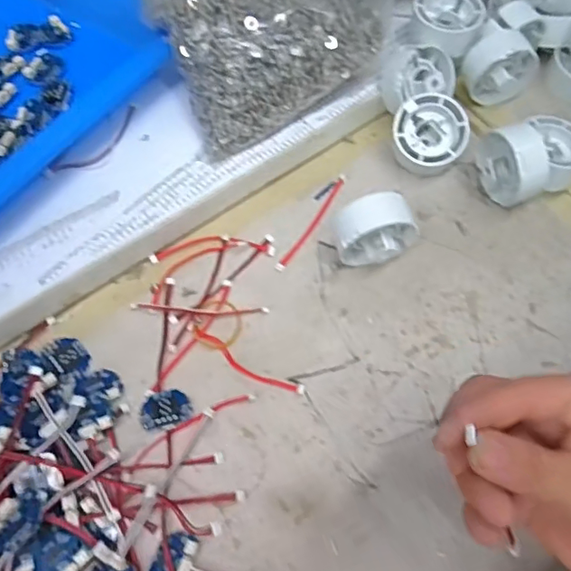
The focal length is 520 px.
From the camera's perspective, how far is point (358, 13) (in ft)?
1.166

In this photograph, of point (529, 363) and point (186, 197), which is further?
point (186, 197)

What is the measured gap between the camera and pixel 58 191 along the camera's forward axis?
359mm

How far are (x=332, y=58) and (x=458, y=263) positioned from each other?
6.51 inches

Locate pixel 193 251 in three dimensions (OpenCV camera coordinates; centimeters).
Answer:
(-6.2, -2.3, 36.5)

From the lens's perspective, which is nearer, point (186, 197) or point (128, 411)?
point (128, 411)

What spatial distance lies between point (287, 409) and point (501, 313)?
0.158m

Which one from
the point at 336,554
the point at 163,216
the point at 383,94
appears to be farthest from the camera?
the point at 383,94

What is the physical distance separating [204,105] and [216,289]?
4.90 inches

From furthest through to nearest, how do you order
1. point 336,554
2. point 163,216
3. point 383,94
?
1. point 383,94
2. point 163,216
3. point 336,554

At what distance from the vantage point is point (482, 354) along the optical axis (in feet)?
1.071

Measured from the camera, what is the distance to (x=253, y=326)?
342 millimetres

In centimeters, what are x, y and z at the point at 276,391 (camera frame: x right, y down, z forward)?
(-0.5, 6.5, 32.1)

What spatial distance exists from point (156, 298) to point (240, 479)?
12.8 cm

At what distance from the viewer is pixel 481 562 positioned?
27.0 cm

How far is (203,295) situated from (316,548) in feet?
0.552

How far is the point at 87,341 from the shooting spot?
0.340 metres

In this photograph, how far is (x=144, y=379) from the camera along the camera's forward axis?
0.329 metres

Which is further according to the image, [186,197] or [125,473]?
[186,197]

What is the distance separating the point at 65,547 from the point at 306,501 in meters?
0.127

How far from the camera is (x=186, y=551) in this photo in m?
0.279

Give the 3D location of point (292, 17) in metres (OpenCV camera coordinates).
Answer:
(0.005, -0.173, 0.335)

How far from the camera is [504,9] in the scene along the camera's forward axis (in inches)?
15.46
